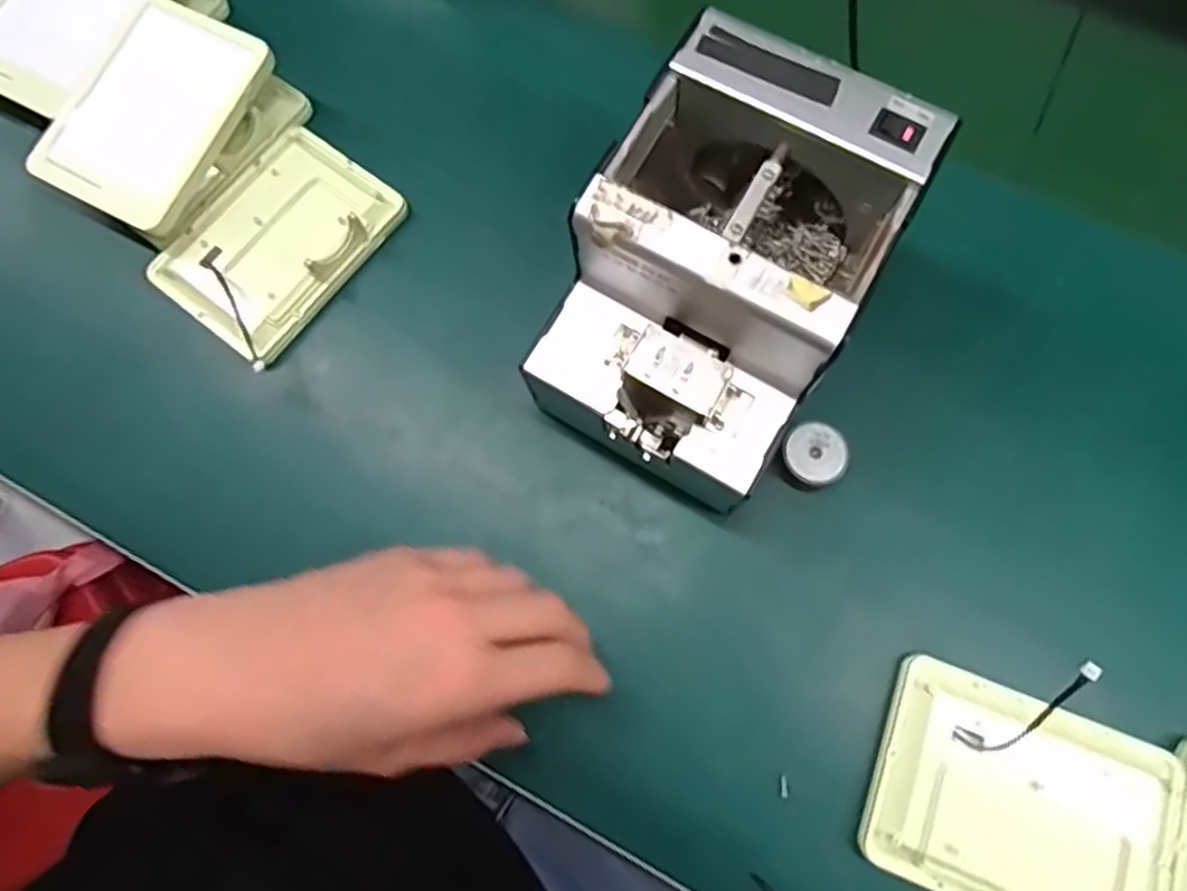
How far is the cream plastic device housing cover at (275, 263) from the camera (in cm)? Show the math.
Endpoints: (354, 162), (202, 325)
Physical size ≈ 13.7 cm
Size in the image = √((354 − 202)² + (325 − 162)²) = 223 px
Focal length ≈ 760 px
Distance from the camera = focal length × physical size ÷ size in the image = 760 × 13.7 ÷ 223 = 46.7 cm
